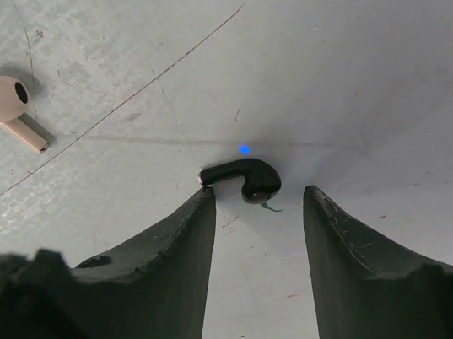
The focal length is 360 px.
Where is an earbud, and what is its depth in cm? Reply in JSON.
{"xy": [262, 181], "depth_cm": 14.6}
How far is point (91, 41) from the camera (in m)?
0.119
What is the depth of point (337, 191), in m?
0.152
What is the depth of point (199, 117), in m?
0.134
